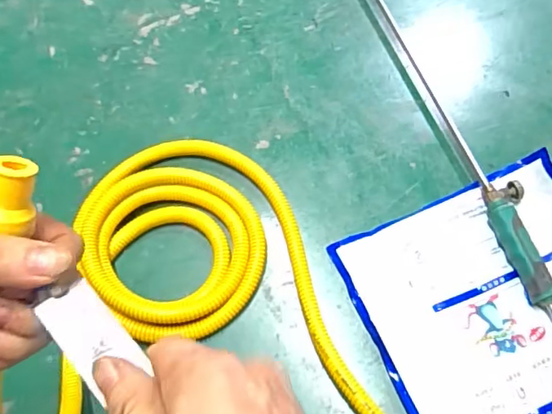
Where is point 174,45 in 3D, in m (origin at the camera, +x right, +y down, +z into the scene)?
(-0.141, -0.228, 0.760)

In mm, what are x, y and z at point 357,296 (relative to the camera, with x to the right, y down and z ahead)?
(90, 97, 583)

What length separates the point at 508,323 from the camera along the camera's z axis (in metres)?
0.56

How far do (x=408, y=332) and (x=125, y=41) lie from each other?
0.55 metres

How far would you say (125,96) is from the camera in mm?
730

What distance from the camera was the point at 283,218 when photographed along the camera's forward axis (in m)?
0.63

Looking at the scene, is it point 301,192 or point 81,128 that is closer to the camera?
point 301,192

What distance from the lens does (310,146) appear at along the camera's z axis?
677 millimetres

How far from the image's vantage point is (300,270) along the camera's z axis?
600mm

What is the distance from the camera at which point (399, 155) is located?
65.6 cm

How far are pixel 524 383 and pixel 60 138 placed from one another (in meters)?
0.62

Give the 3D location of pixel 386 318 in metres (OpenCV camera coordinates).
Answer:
(0.117, 0.118, 0.562)

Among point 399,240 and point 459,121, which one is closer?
point 399,240

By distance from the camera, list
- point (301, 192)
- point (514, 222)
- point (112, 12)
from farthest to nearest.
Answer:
point (112, 12)
point (301, 192)
point (514, 222)

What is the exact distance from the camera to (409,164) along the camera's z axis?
0.65 m

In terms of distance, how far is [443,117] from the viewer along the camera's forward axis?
67.7 centimetres

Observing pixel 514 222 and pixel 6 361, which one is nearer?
pixel 6 361

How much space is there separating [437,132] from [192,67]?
342 mm

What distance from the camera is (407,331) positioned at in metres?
0.55

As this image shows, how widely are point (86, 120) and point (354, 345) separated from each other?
0.45m

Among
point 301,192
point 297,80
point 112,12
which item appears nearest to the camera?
point 301,192

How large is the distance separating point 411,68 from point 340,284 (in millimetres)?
313

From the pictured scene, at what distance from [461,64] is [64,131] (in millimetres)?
535
